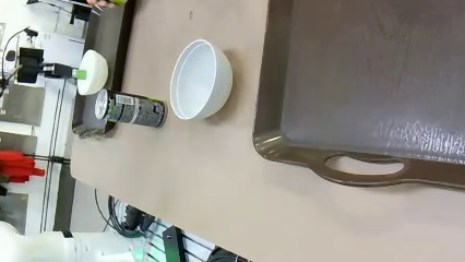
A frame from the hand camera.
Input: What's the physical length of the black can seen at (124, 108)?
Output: approximately 12.2 centimetres
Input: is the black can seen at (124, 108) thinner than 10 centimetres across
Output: yep
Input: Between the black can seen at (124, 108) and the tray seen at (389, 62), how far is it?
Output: approximately 42.8 centimetres
